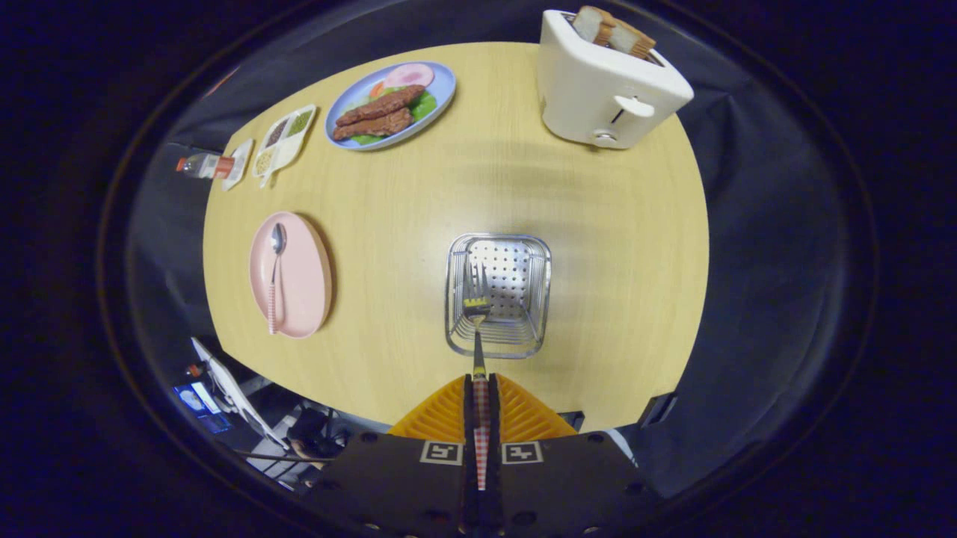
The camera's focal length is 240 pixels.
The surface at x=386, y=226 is 0 inches above the tabletop.
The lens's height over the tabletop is 11 inches.
